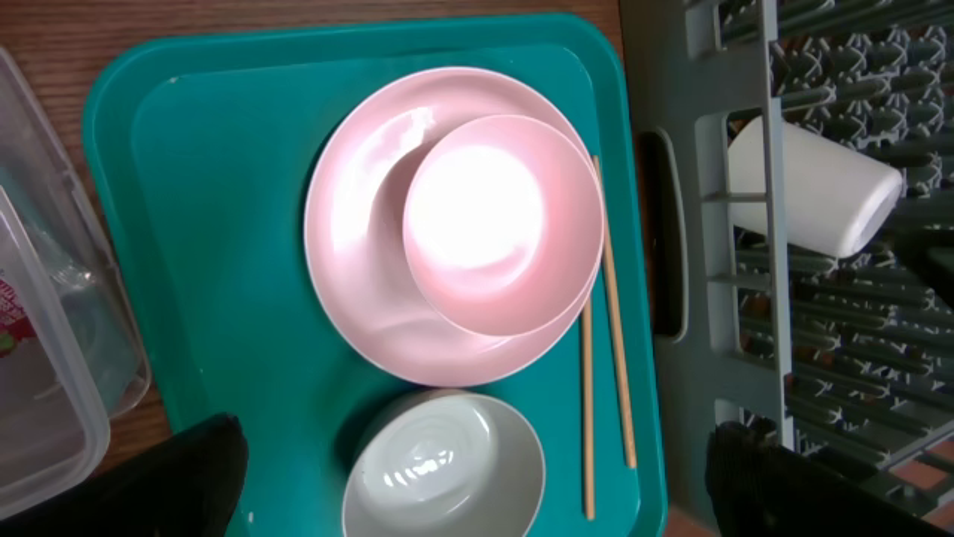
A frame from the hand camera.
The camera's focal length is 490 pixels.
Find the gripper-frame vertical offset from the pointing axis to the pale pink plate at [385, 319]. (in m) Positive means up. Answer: -0.078
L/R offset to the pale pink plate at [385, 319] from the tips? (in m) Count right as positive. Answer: -0.054
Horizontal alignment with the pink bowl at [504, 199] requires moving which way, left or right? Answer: right
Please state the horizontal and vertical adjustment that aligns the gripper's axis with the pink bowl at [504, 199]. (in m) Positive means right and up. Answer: (0.016, -0.021)
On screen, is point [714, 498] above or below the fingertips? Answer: below
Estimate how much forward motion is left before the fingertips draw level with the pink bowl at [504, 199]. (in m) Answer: 0.219
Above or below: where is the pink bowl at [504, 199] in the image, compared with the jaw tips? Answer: above
